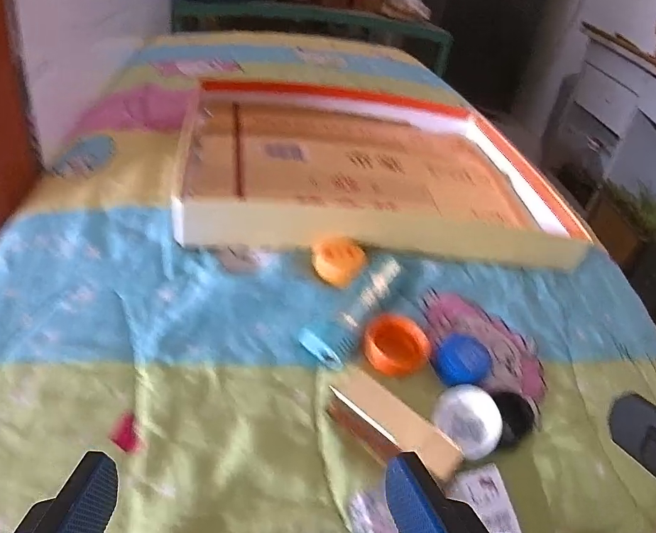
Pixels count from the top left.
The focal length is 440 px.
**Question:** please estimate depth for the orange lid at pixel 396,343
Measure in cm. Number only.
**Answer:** 21.7

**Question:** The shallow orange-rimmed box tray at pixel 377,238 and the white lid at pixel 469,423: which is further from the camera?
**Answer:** shallow orange-rimmed box tray

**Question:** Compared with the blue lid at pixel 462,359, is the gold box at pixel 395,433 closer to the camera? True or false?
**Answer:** true

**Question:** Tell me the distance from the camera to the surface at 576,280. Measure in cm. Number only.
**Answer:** 31.2

